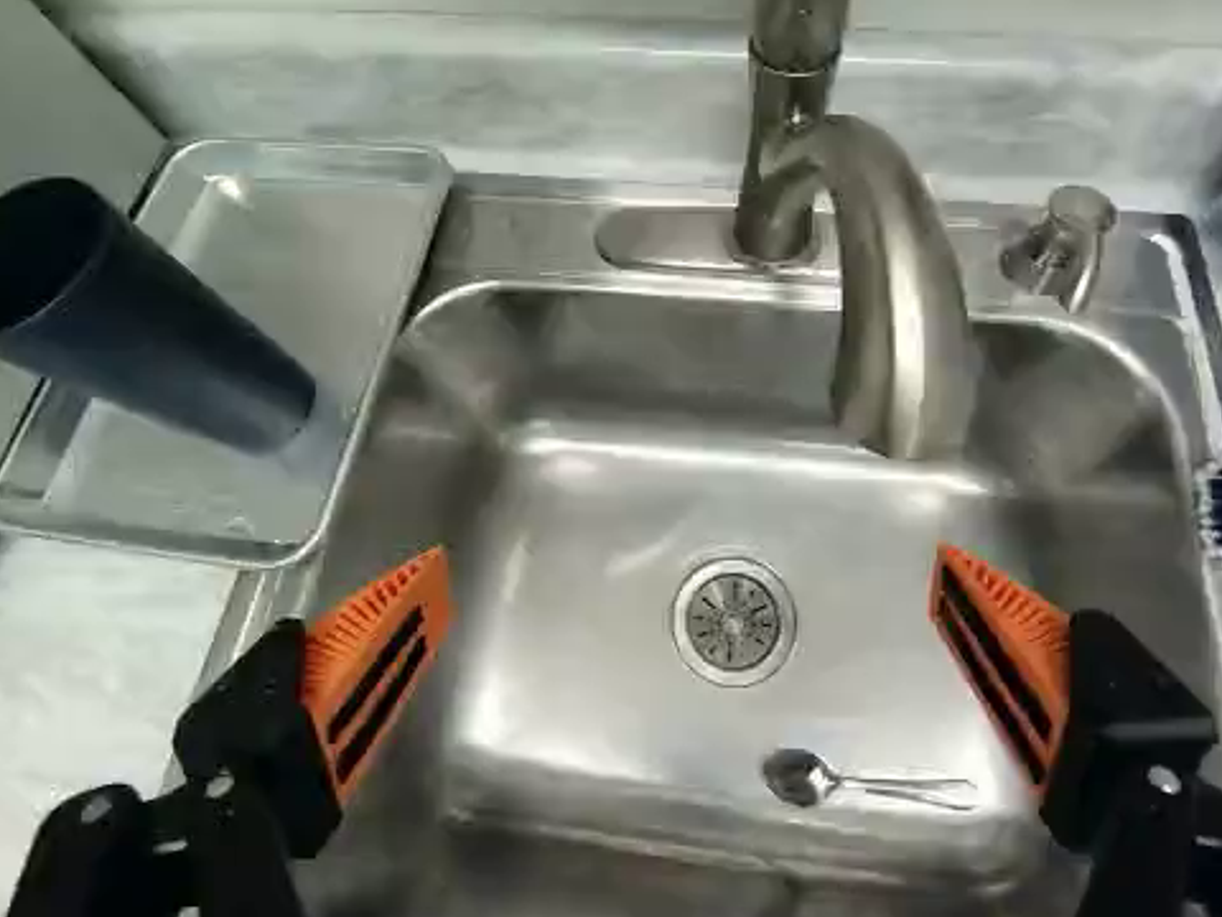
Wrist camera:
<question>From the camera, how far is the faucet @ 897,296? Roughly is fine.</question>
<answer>Close to 21 cm.</answer>
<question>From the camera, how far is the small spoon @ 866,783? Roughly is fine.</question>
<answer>Close to 50 cm.</answer>
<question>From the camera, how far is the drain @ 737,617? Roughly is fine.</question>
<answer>Close to 57 cm.</answer>
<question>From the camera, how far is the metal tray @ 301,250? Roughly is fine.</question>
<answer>Close to 47 cm.</answer>
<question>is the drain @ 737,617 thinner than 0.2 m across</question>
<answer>Yes</answer>
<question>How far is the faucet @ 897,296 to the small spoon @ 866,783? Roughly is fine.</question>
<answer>Approximately 46 cm.</answer>
